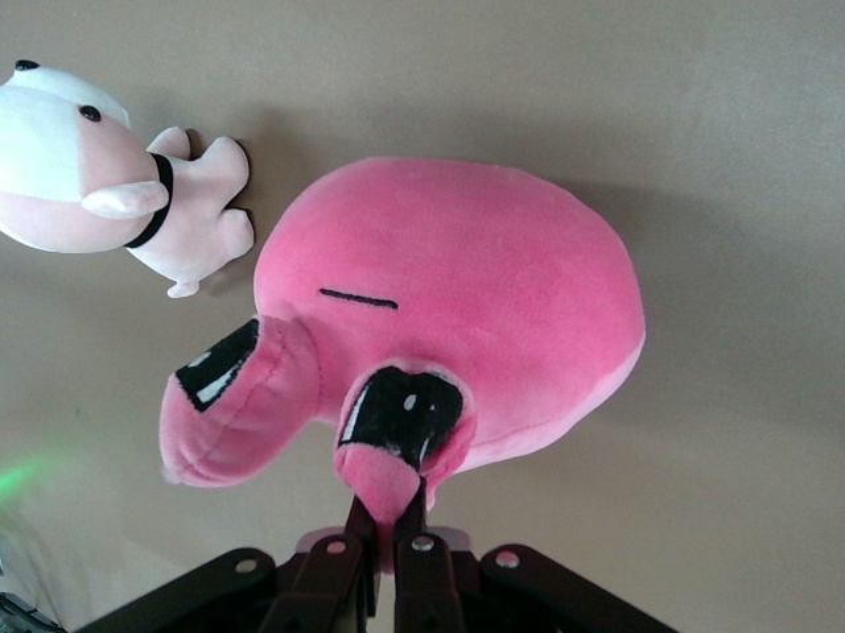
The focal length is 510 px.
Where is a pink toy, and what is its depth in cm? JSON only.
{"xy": [450, 309], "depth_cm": 15.8}
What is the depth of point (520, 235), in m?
0.176
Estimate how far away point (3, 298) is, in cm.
63.9
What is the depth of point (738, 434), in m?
0.325
